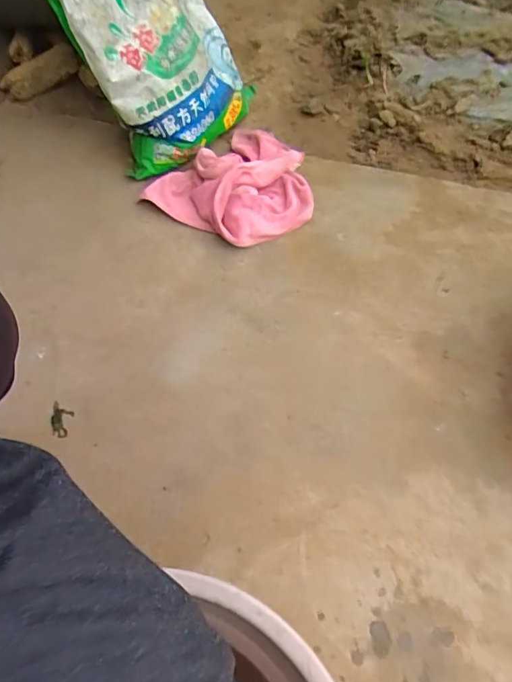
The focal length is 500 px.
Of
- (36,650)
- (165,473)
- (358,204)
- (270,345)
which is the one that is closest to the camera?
(36,650)

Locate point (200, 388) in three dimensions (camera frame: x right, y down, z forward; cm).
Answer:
(-7.6, 6.4, 68.9)

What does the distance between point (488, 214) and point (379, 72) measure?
0.377 metres

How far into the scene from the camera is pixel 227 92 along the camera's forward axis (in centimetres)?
87.3

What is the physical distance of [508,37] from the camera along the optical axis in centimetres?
103.8

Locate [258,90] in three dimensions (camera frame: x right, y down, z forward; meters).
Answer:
(0.004, -0.504, 1.000)

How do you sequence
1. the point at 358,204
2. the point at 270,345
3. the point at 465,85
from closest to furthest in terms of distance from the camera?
the point at 270,345 < the point at 358,204 < the point at 465,85

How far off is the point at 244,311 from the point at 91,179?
38.4cm

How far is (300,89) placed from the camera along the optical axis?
3.345 ft

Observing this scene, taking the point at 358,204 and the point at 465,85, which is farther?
the point at 465,85

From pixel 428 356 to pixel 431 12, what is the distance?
790mm

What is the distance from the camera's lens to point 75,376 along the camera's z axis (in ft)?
2.270

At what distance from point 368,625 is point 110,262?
1.960 feet

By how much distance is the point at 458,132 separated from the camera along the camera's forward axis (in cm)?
95.0

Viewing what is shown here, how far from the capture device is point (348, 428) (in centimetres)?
66.0

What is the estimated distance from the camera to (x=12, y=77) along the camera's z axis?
951 millimetres

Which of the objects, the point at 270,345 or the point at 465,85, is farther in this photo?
the point at 465,85

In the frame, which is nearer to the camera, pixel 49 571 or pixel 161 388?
pixel 49 571

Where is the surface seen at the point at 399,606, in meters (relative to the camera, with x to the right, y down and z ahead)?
(0.159, 0.295, 0.571)

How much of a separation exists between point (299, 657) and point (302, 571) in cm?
16.0

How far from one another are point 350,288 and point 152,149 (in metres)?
0.399

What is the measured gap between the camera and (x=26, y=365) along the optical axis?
0.697m

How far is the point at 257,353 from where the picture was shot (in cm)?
70.8
